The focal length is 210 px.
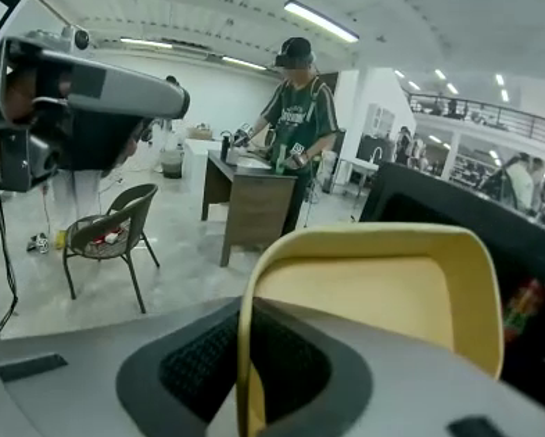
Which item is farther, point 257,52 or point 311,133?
point 257,52

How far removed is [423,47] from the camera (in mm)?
2164

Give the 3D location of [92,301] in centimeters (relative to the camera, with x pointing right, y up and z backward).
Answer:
(-105.0, -52.4, -95.6)

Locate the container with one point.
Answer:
[387, 298]

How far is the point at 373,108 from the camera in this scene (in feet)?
13.277

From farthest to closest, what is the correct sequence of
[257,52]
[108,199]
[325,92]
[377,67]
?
[257,52] → [377,67] → [108,199] → [325,92]

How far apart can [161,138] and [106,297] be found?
9.230 feet

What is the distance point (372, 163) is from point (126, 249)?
3.726 metres

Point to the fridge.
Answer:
(544, 289)

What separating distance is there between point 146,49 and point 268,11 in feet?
11.628

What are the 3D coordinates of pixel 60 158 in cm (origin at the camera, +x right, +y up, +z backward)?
(-17.9, 4.7, -12.2)

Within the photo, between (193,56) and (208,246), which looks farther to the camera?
(193,56)

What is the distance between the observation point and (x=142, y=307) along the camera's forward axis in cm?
102.5

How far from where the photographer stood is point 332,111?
121.3cm

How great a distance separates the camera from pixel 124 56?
3.559 m

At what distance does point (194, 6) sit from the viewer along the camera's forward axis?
6.533 feet

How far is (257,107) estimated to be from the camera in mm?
5247

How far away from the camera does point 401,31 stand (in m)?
2.007

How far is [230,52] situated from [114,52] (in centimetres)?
306.2
